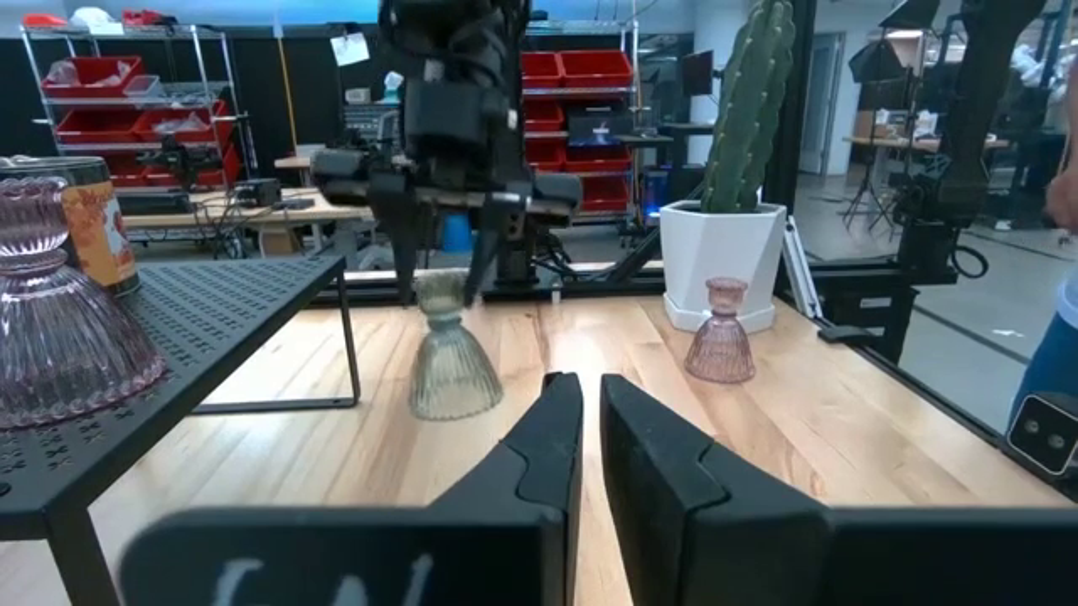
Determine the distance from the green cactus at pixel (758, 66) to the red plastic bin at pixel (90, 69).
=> 3337 mm or so.
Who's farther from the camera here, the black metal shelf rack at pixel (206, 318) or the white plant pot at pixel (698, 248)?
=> the white plant pot
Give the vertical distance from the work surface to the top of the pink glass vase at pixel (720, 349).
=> It reaches 90 mm.
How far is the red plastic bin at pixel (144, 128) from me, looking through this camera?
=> It's roughly 2520 mm from the lens.
